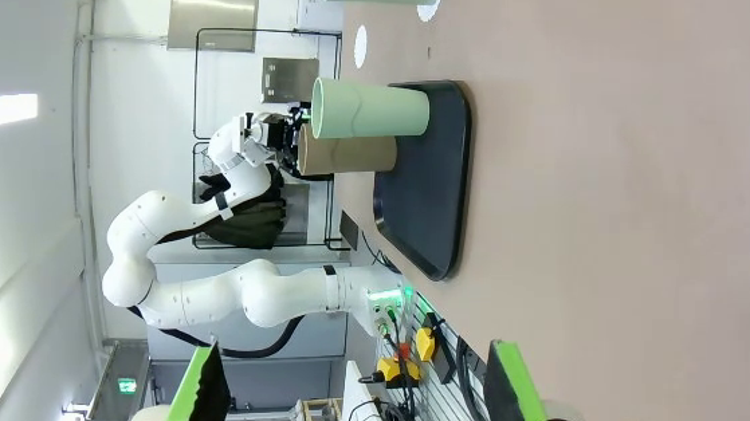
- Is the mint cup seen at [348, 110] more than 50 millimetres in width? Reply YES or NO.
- YES
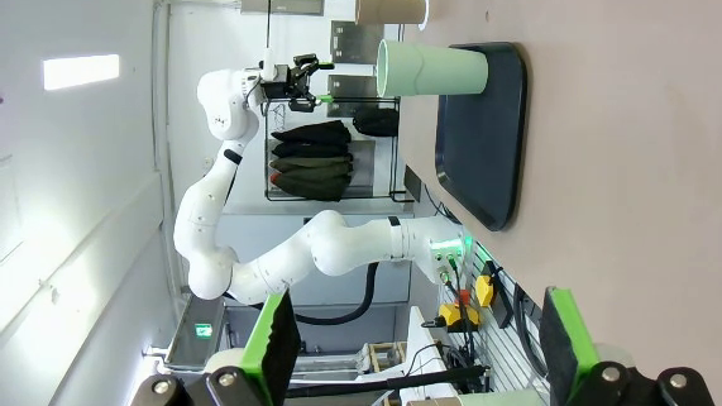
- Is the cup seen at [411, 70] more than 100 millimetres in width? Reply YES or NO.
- NO
